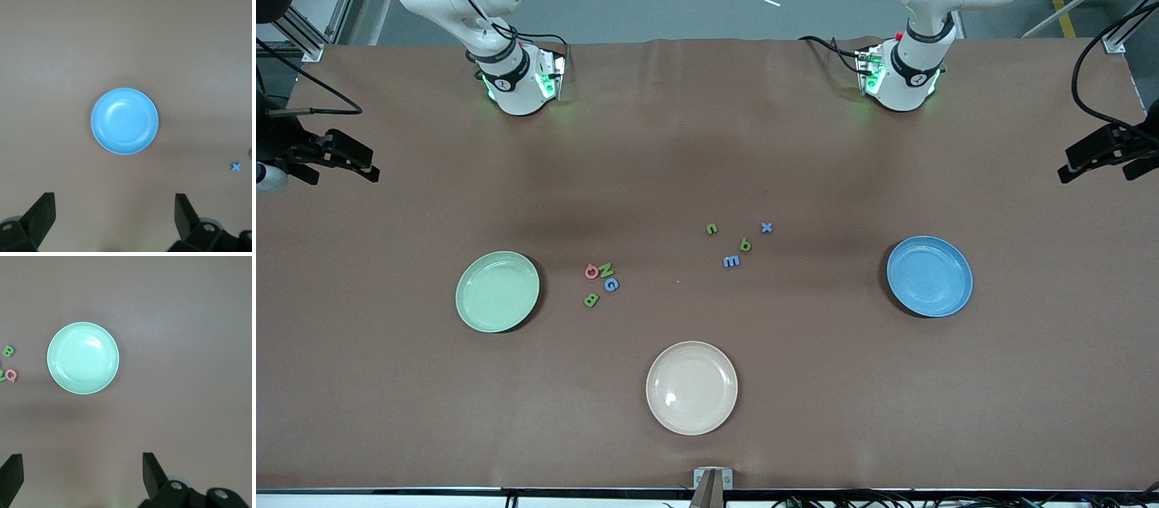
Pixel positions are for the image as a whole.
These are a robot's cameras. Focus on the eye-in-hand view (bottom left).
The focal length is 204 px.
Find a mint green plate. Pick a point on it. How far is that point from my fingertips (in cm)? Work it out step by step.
Where the fingertips would meet: pixel (82, 456), depth: about 16.4 cm
Mint green plate: pixel (83, 358), depth: about 58.0 cm
Ahead = object depth - fingertip depth = 58.0 - 16.4 = 41.6 cm
Right of the fingertips: about -2.5 cm
Down from the fingertips: about -13.0 cm
Total distance = sqrt(ahead^2 + right^2 + down^2) = sqrt(41.6^2 + (-2.5)^2 + (-13.0)^2) = 43.7 cm
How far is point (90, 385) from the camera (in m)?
0.59
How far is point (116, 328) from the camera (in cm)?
56.8
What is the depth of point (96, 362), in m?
0.58
